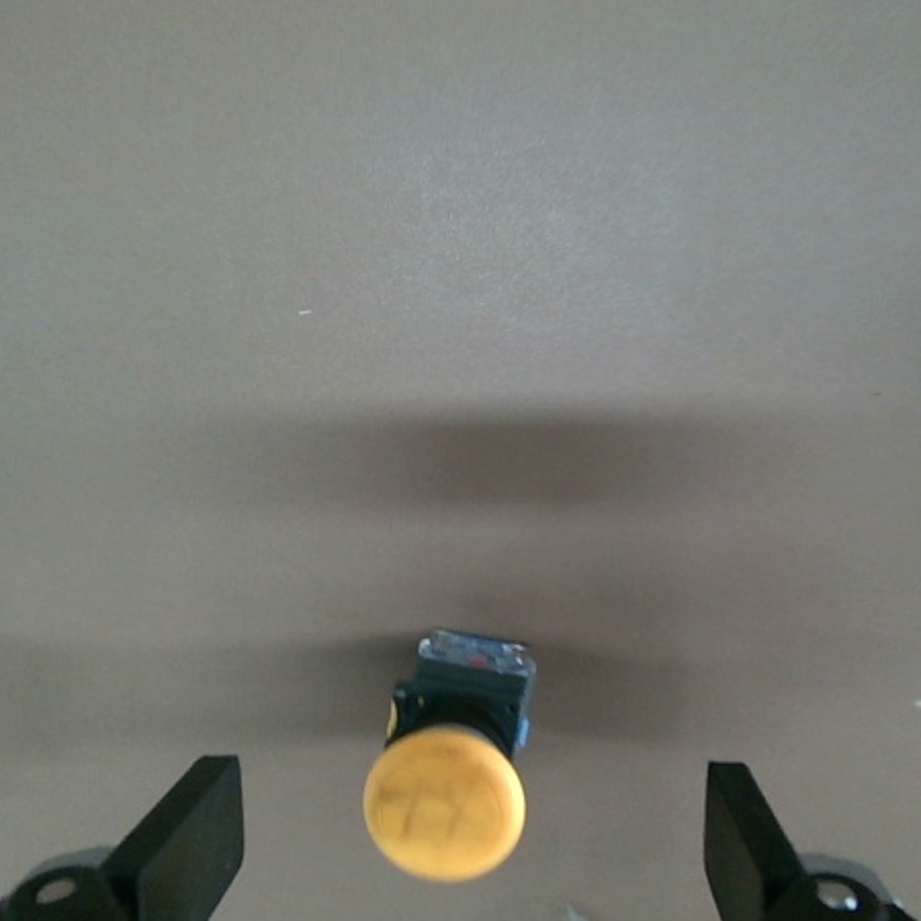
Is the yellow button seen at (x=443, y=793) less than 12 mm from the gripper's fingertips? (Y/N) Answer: N.
